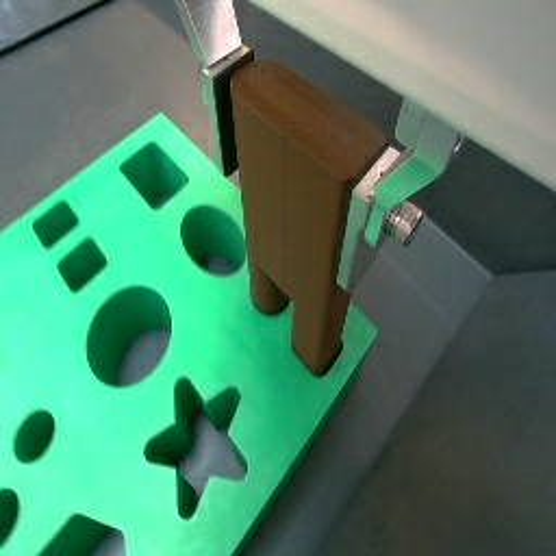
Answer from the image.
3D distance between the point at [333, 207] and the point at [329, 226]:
8 millimetres.
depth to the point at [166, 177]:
302 millimetres.
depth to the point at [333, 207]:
112 millimetres.
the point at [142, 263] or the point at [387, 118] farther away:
The point at [387, 118].
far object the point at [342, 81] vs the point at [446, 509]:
The point at [342, 81].
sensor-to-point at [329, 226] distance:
119 millimetres.
